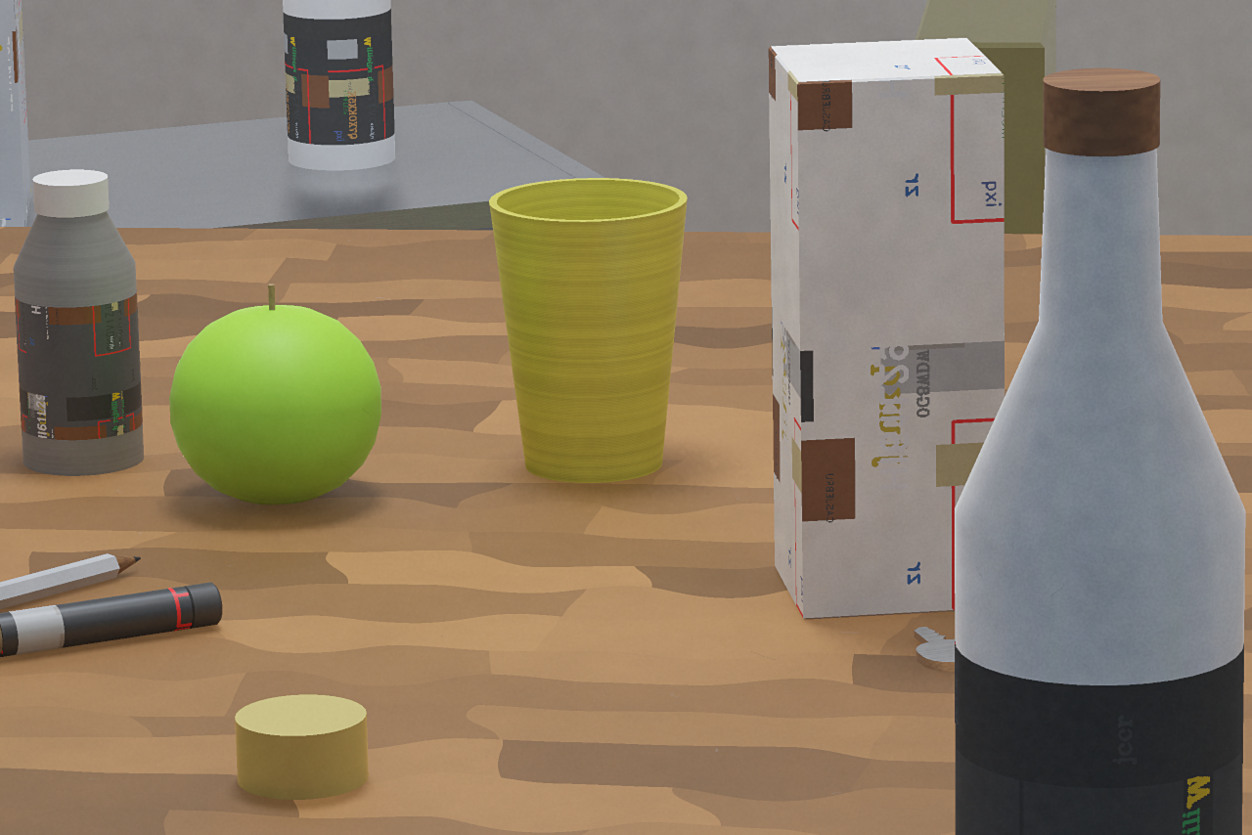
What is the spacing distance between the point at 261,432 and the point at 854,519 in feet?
0.85

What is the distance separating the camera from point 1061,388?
1355mm

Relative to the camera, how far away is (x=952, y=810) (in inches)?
67.53

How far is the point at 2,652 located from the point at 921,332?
349 millimetres

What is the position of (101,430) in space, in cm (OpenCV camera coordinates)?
(-21.1, 0.5, 212.4)

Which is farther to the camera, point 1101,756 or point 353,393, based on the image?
point 353,393

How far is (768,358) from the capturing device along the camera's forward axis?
228.9 centimetres

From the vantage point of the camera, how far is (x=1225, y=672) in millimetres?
1370

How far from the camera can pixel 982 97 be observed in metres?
1.88

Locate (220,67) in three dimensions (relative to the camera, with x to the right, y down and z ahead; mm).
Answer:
(-433, -374, 5631)

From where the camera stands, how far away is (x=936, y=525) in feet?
6.29

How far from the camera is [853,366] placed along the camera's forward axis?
6.221 feet

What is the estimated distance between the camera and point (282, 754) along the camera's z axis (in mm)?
1734

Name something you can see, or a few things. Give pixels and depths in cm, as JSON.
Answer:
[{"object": "bottle", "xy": [1099, 527], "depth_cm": 134.7}, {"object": "box", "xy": [881, 314], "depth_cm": 189.3}]

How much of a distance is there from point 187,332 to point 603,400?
0.33m

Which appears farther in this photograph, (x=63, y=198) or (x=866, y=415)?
(x=63, y=198)

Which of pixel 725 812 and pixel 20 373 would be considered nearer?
pixel 725 812

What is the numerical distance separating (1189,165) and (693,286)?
111.21 inches
